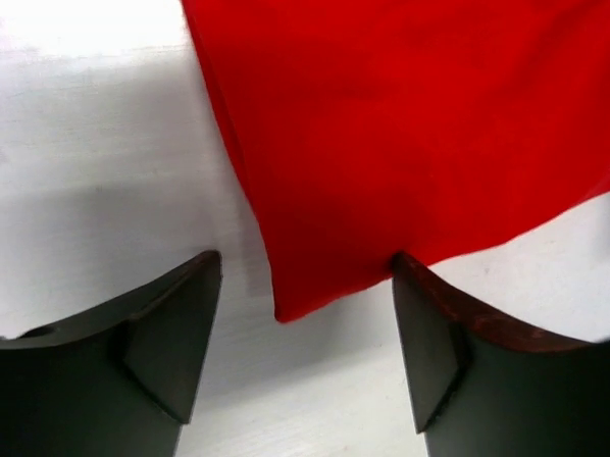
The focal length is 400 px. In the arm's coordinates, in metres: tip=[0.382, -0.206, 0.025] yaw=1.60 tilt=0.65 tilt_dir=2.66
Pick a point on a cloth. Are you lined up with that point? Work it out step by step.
Cloth: pixel (424, 112)
Where the gripper would land if it went straight down: (304, 261)
Offset right in the image ≈ 0.047 m
Offset up in the image ≈ 0.053 m
Image right, in the arm's axes = (cos(yaw), sin(yaw)) = (cos(1.60), sin(1.60)) = (-0.029, 1.000)
Image up, in the arm's axes = (-sin(yaw), cos(yaw)) = (-1.000, -0.029)
Move = offset right × image right + offset up × image up = 0.047 × (-0.029, 1.000) + 0.053 × (-1.000, -0.029) = (-0.054, 0.045) m
Target = tip + move = (0.382, -0.206) + (-0.054, 0.045) = (0.328, -0.161) m
Distance to move = √((-0.054)² + 0.045²) = 0.070 m
Lined up (within 0.02 m)? 0.070 ≥ 0.02, so no
